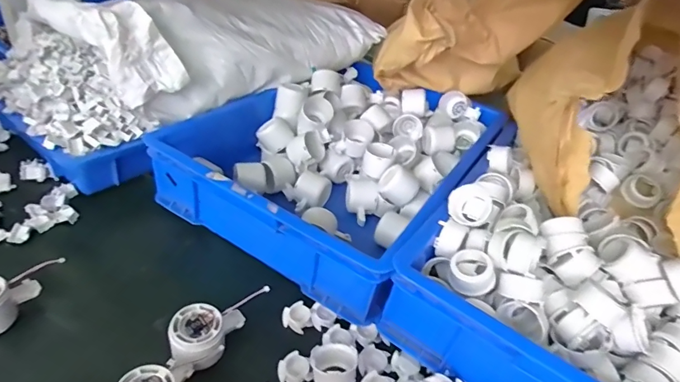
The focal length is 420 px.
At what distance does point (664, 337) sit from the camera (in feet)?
1.559

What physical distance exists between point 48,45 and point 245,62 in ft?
1.042

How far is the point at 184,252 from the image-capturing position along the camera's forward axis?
0.603 metres

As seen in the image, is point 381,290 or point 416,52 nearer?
point 381,290

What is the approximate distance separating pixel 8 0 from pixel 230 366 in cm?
79.5

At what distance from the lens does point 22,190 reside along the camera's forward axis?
0.656 m

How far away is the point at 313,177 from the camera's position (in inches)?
28.04

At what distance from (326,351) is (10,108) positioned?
633 mm

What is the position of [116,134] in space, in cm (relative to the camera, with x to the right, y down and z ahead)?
(-35.4, -9.0, 66.0)

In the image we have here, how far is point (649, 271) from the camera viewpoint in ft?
1.592

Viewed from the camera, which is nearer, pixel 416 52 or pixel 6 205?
pixel 6 205

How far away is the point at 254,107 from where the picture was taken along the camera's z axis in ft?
2.563

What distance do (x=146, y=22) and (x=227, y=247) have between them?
36.6 centimetres

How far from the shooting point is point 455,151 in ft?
2.683

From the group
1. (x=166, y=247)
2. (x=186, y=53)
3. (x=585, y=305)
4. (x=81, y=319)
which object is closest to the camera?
(x=585, y=305)

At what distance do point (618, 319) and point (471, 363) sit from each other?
0.542 ft

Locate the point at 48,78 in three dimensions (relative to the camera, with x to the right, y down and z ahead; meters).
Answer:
(-0.468, -0.181, 0.671)

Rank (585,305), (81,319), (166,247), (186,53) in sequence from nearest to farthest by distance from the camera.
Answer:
(585,305), (81,319), (166,247), (186,53)

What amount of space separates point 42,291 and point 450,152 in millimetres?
679

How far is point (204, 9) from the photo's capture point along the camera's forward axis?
29.11 inches

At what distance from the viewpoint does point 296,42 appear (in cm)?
80.7

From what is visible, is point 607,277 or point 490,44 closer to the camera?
point 607,277

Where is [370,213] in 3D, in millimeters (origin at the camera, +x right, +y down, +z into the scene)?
(52, 39, 710)
